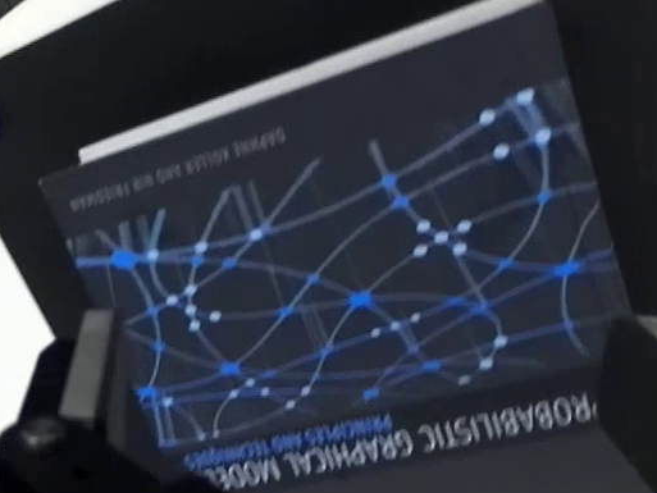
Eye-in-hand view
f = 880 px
Prompt: What's the distance from my viewpoint to the spot at pixel column 552, row 355? Don't use digits.
Response: Thirty-seven centimetres.

Prompt: Please give distance of the dark book near column 342, row 275 from the spot at pixel column 552, row 355. Don't use digits.
Response: Nine centimetres.

Prompt: Say whether the spot at pixel column 623, row 91 is located less than 20 centimetres from the camera that shot this. Return a boolean.
Response: False

